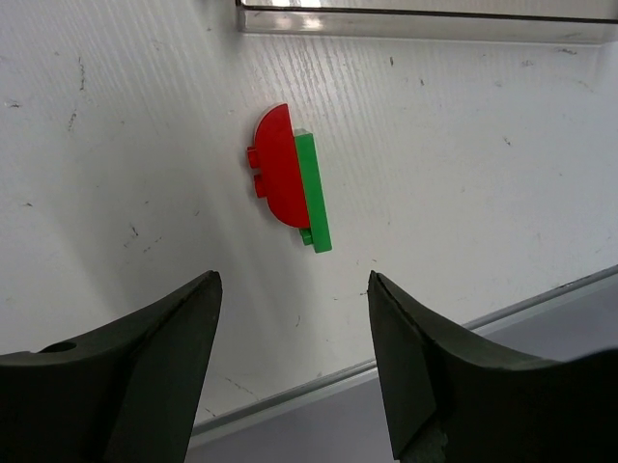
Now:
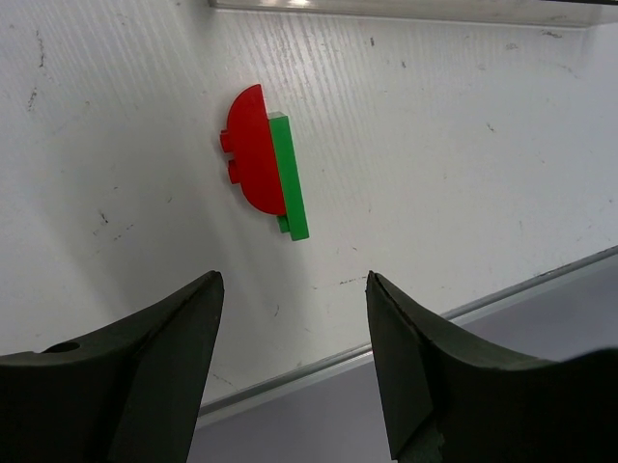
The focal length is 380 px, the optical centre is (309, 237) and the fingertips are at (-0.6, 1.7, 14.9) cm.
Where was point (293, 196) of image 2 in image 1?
[316, 209]
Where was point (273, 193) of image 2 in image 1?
[298, 206]
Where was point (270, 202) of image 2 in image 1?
[295, 215]
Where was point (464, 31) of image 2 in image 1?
[481, 49]
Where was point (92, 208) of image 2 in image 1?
[123, 222]
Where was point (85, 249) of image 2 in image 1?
[116, 260]
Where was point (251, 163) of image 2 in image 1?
[277, 178]
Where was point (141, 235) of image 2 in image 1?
[169, 247]
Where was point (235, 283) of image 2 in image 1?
[259, 293]
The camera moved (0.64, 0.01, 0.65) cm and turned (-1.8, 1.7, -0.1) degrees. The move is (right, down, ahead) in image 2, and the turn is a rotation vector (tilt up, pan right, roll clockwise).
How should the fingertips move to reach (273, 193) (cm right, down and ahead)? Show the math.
Same point in image 1: (298, 206)
Lens distortion: small
With the camera's turn undone = (298, 206) rotated by (1.8, -1.7, 0.1) degrees = (287, 194)
Disparity in x = 287 - 273 = 14 px
Pixels from centre = 287 - 309 = -22 px
Depth = (focal length * move right - pixels from centre * move ahead) / disparity = (380 * 0.64 - (-22) * 0.65) / 14 = (243.2 - (-14.3)) / 14 = 257.5 / 14 = 18.4 cm
Right of the camera = (x - centre x) * depth / focal length = (273 - 309) * 18.4 / 380 = -1.7 cm
Down from the camera = (y - centre y) * depth / focal length = (193 - 237) * 18.4 / 380 = -2.1 cm
From the fingertips = (right, down, depth) - fingertips = (-1.7, -2.1, 18.4) - (-0.6, 1.7, 14.9) = (-1.1, -3.8, 3.5) cm
Would closing now pinch that exact spot? no
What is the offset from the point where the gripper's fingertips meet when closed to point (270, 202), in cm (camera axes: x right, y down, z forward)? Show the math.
Same point in image 1: (295, 215)
Lens distortion: small
With the camera's turn undone = (295, 215) rotated by (1.8, -1.7, 0.1) degrees = (284, 203)
Disparity in x = 284 - 270 = 14 px
Pixels from centre = 284 - 309 = -25 px
Depth = (focal length * move right - pixels from centre * move ahead) / disparity = (380 * 0.64 - (-25) * 0.65) / 14 = (243.2 - (-16.25)) / 14 = 259.45 / 14 = 18.5 cm
Right of the camera = (x - centre x) * depth / focal length = (270 - 309) * 18.5 / 380 = -1.9 cm
Down from the camera = (y - centre y) * depth / focal length = (202 - 237) * 18.5 / 380 = -1.7 cm
From the fingertips = (right, down, depth) - fingertips = (-1.9, -1.7, 18.5) - (-0.6, 1.7, 14.9) = (-1.3, -3.4, 3.6) cm
Would closing now pinch that exact spot? no
